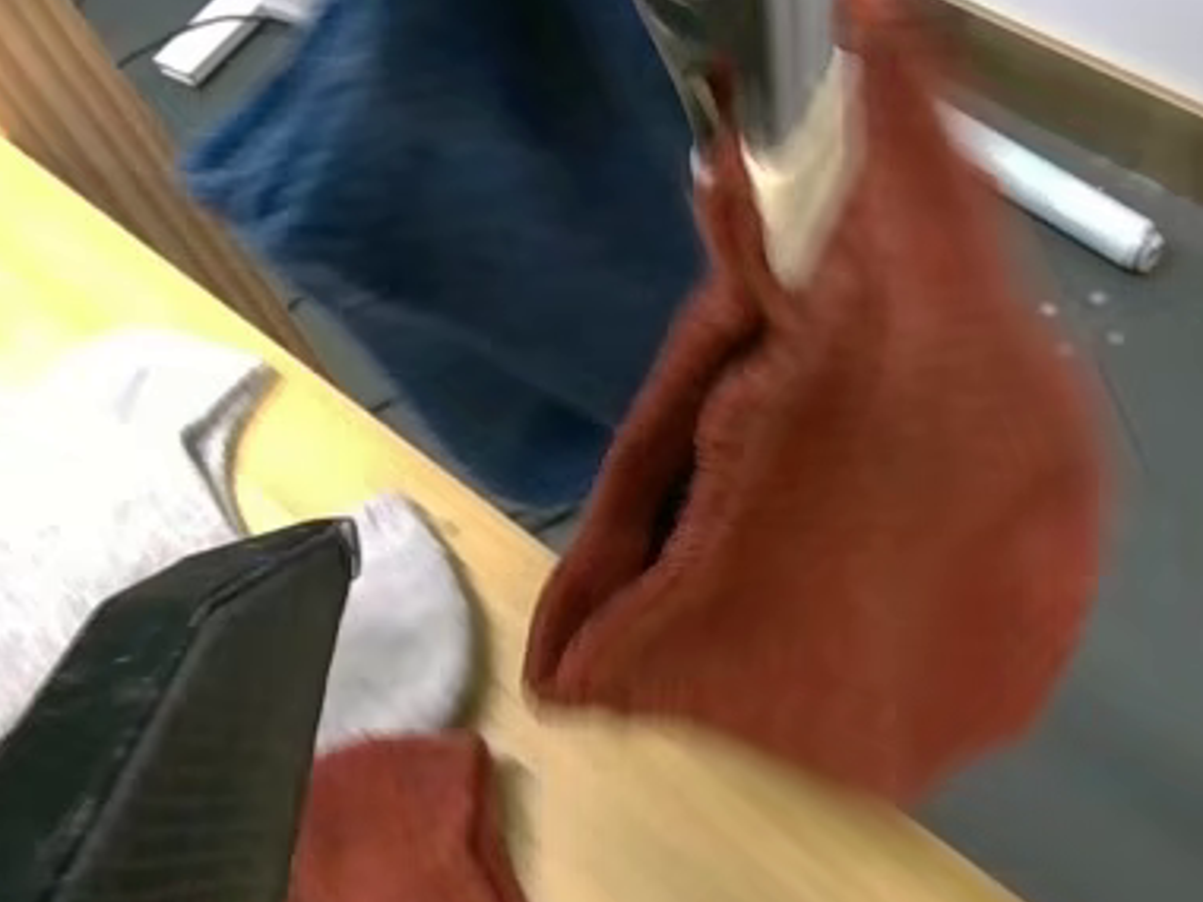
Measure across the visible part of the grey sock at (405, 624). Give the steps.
Physical span ≈ 5.2 cm
Opposite edges: (388, 734), (423, 521)
Span in pixels = √((423 - 388)² + (734 - 521)²) = 216 px
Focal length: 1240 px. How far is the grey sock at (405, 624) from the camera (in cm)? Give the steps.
Distance = focal length · physical span / span in pixels = 1240 · 5.2 / 216 = 29.9 cm
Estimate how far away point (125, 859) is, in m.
0.065
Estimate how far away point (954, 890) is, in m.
0.260
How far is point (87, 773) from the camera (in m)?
0.066
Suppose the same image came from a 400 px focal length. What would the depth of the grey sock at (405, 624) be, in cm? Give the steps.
Distance = focal length · physical span / span in pixels = 400 · 5.2 / 216 = 9.6 cm
